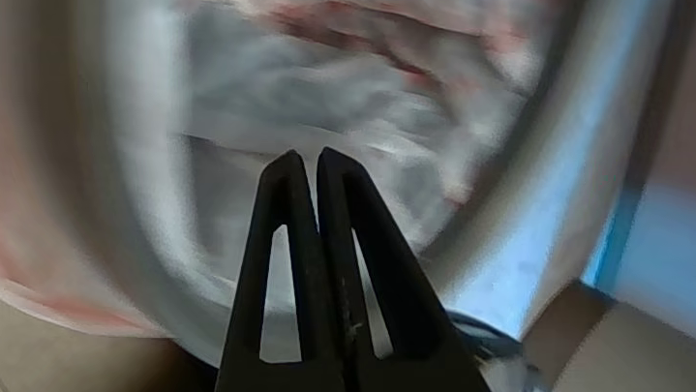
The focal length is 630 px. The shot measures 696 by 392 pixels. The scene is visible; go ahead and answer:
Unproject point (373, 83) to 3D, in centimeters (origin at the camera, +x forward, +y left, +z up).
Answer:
(28.0, -1.0, 4.9)

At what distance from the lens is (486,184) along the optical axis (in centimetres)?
27.9

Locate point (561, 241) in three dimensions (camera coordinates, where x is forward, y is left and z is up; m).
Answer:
(1.291, -0.407, -0.089)

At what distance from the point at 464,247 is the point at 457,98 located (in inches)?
2.53

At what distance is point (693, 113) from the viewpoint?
3.958 ft

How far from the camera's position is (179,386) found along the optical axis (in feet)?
2.046

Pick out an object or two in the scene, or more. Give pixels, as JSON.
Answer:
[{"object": "hoop", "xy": [124, 161]}]

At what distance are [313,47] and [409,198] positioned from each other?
0.085 meters

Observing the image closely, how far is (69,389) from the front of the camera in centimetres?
53.5

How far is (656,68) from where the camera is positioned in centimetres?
120.9

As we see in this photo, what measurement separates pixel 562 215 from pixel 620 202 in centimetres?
23.8

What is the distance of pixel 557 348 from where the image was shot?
1.378 meters

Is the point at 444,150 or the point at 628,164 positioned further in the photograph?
the point at 628,164

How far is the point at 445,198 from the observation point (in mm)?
272

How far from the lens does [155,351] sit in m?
0.596

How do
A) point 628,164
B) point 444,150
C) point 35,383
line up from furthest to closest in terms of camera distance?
point 628,164
point 35,383
point 444,150

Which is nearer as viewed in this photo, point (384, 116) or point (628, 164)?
point (384, 116)

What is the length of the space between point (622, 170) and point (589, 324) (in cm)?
33.8
